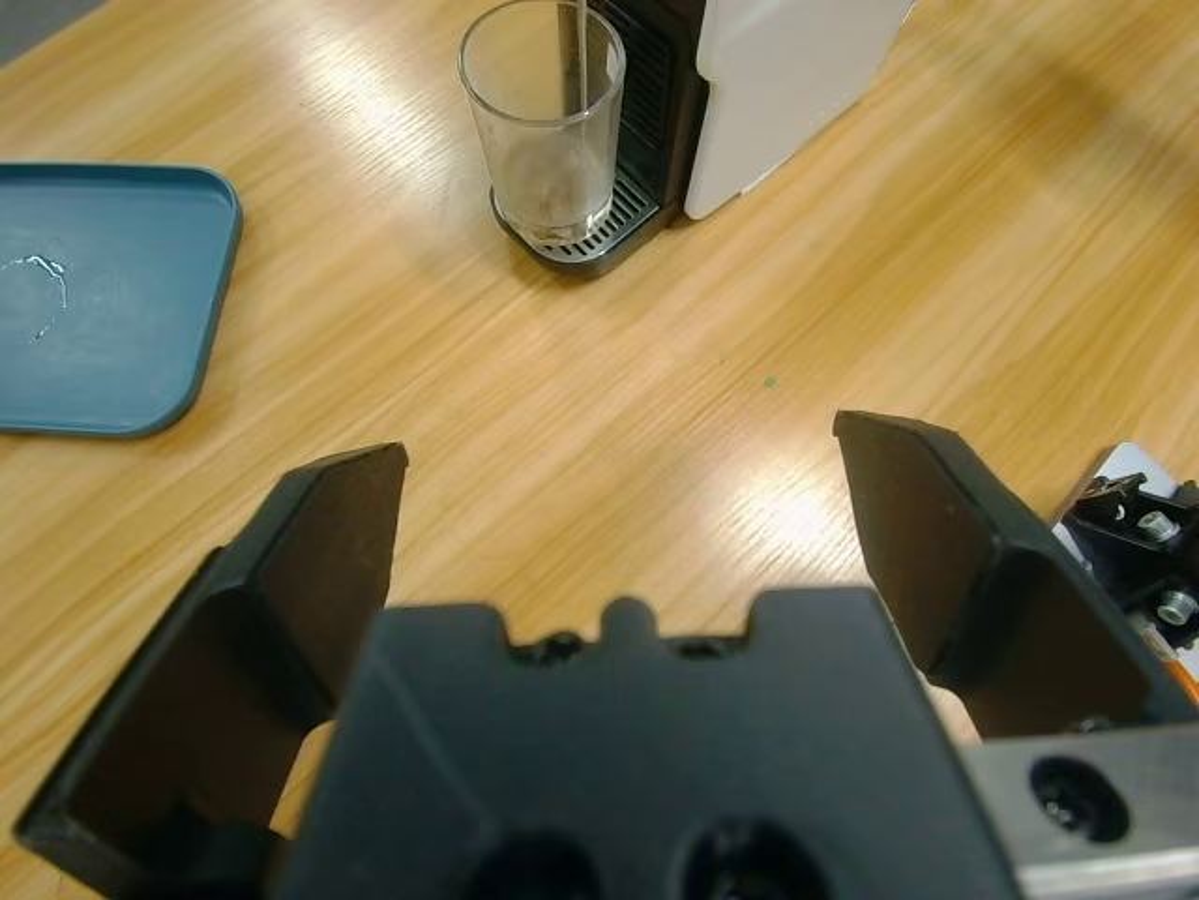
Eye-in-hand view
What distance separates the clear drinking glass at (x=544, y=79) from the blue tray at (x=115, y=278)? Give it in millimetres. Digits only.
272
